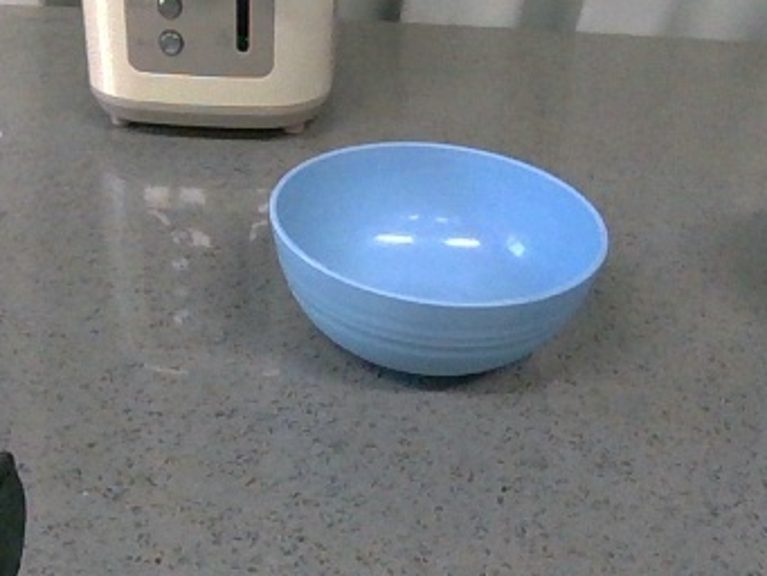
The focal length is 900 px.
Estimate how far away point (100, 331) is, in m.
0.381
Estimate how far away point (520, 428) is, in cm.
33.9
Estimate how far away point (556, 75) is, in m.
0.695
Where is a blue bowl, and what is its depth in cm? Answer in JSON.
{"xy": [437, 255], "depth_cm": 42.6}
